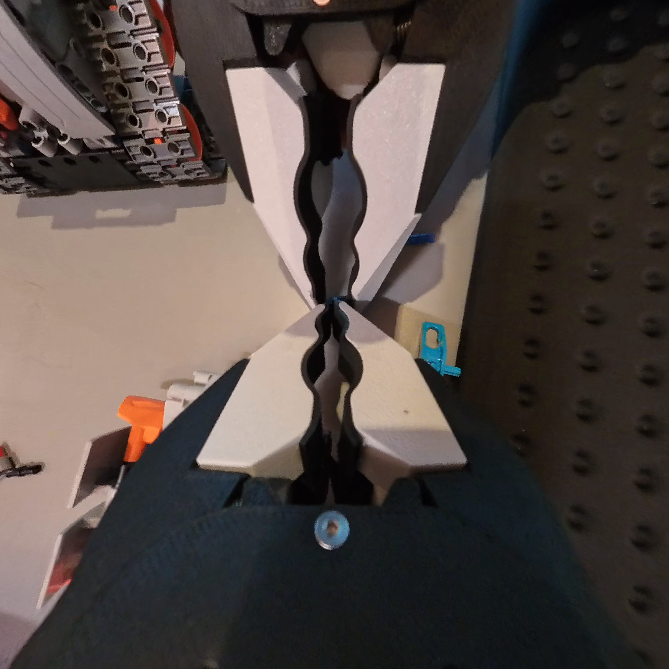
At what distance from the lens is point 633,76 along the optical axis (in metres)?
0.15

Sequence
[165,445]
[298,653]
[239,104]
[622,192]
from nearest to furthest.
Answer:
[298,653] → [165,445] → [239,104] → [622,192]

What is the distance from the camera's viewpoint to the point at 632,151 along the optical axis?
0.14 metres

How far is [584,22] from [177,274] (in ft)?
0.91

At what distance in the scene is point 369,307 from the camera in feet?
0.53

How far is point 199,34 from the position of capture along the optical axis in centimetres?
8.3

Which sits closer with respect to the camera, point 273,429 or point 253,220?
point 273,429

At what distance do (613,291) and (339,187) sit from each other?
0.499 feet

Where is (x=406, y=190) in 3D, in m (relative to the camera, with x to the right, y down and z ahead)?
(0.025, -0.051, 0.098)

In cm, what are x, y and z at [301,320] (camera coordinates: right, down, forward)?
(-1.4, -0.6, 11.6)

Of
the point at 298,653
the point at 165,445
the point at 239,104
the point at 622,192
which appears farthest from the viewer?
the point at 622,192

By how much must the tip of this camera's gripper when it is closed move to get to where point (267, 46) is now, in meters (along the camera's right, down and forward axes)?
(-0.020, -0.068, -0.070)

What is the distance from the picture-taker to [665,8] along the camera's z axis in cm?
15.3

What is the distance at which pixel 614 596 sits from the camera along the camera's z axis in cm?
10.6

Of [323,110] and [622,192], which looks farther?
[622,192]

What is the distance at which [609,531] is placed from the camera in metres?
0.11

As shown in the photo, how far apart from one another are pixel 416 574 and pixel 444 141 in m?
0.11

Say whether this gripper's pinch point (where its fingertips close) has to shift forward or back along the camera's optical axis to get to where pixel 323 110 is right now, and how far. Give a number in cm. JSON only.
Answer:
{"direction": "back", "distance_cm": 4.4}

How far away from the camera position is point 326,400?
0.502 ft

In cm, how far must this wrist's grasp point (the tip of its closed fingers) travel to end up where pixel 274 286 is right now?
4.3

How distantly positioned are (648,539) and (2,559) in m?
0.31

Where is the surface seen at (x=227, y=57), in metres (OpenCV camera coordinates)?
(-0.033, -0.084, 0.085)

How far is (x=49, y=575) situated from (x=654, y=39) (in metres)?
0.37

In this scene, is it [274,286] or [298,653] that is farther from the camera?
[274,286]

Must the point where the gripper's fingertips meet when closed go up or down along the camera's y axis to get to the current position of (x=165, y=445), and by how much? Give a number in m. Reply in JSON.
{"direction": "down", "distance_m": 0.042}

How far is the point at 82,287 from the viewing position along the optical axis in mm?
183

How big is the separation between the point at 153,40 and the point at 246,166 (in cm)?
8.9
